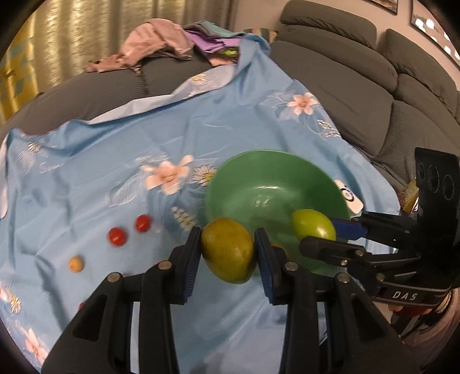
Prompt: Pushing it away from the image centre, which direction does the darker red tomato at (x=143, y=225) go: left or right?
Response: left

Prompt: Which thirds line would the darker red tomato at (x=143, y=225) have to cross the centre of the frame to reach: right or left?
Response: right

